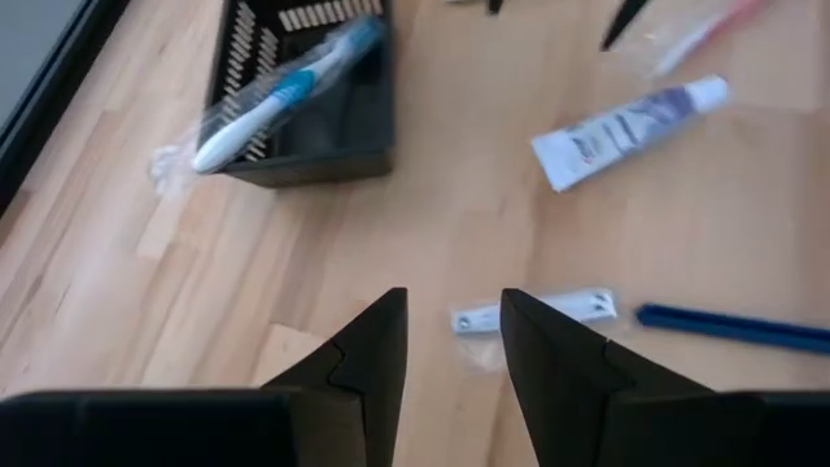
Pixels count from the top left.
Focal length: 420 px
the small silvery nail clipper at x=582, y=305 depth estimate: 7.9 inches
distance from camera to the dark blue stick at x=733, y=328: 7.6 inches
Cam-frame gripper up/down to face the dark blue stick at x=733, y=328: Down
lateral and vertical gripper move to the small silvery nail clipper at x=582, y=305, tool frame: Right 2.7 inches, then down 1.7 inches
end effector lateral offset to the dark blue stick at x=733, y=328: Right 5.3 inches
